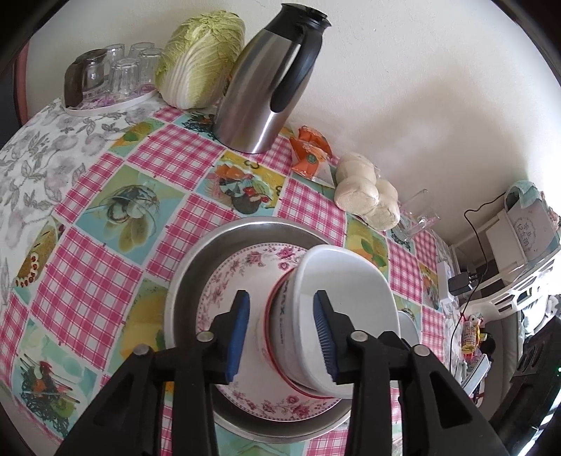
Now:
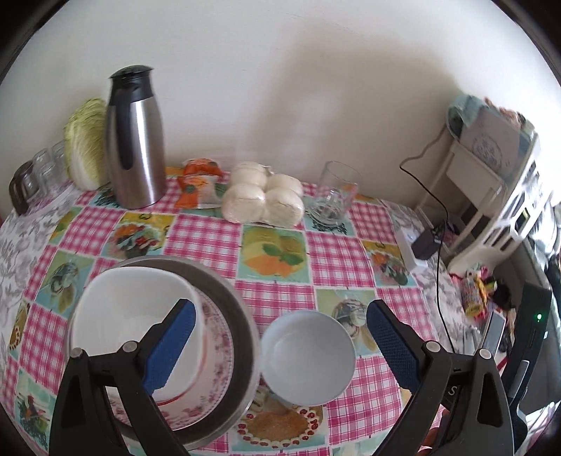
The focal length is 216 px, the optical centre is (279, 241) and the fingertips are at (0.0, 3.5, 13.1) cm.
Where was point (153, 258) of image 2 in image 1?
[290, 224]
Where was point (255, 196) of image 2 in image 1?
[373, 196]
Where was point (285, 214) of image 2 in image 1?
[385, 220]
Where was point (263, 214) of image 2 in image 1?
[368, 212]
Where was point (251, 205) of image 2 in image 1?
[366, 201]
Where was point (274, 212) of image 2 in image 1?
[378, 214]
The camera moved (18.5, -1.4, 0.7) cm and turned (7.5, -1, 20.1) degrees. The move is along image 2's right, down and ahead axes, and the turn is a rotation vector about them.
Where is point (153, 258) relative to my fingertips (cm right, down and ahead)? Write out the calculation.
Match in image 1: (290, 224)
Lens distortion: too large to triangulate
Estimated depth ≈ 24.7 cm
Right of the camera ≈ -16.6 cm
Down from the camera ≈ 2.3 cm
Offset = (right, down, depth) − fingertips = (-16.6, 2.3, 24.7) − (0.0, 3.5, 13.1) = (-16.6, -1.2, 11.6) cm
If I closed now, would that point be between the fingertips? no
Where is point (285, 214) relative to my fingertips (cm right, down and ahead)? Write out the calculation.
Match in image 1: (385, 220)
Lens distortion: too large to triangulate
Estimated depth ≈ 38.2 cm
Right of the camera = (x − centre x) × depth / focal length = (285 − 279) × 38.2 / 216 = 1.1 cm
Down from the camera = (y − centre y) × depth / focal length = (214 − 241) × 38.2 / 216 = -4.8 cm
Offset = (right, down, depth) − fingertips = (1.1, -4.8, 38.2) − (0.0, 3.5, 13.1) = (1.1, -8.3, 25.1) cm
If I closed now, would that point be between the fingertips? no
